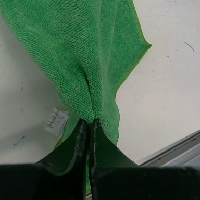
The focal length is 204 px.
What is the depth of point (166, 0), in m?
0.27
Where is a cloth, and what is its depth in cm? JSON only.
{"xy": [74, 29], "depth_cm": 17.9}
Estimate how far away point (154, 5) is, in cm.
26.2
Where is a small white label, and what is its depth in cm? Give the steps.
Position in the image: (56, 121)
Endpoints: (52, 133), (62, 111)
Apparent size = sqrt((62 - 52)**2 + (133 - 111)**2) = 24 px
Actual size ~ 2.6 cm
Distance = focal length * actual size / apparent size = 204 * 2.6 / 24 = 22.1 cm
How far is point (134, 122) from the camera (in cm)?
26.3
